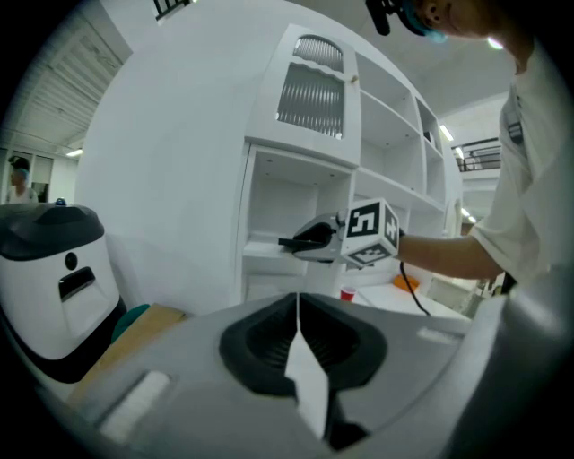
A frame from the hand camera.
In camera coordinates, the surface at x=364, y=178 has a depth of 41 cm.
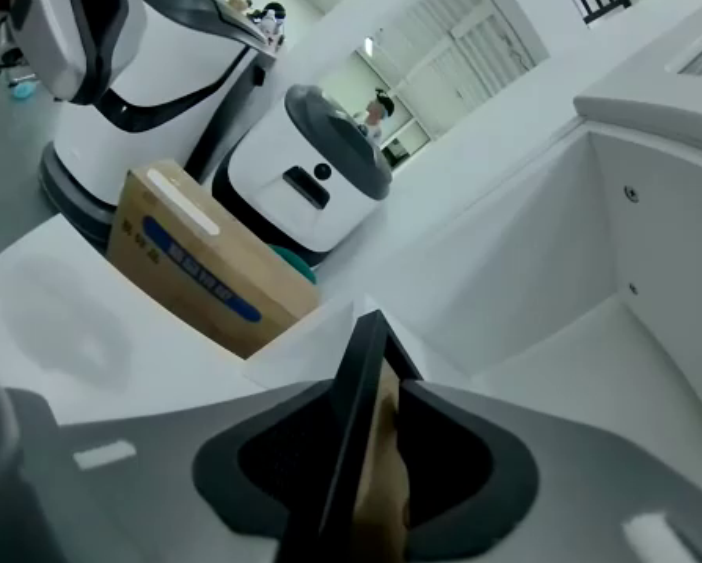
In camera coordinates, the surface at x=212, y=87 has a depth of 70 cm.
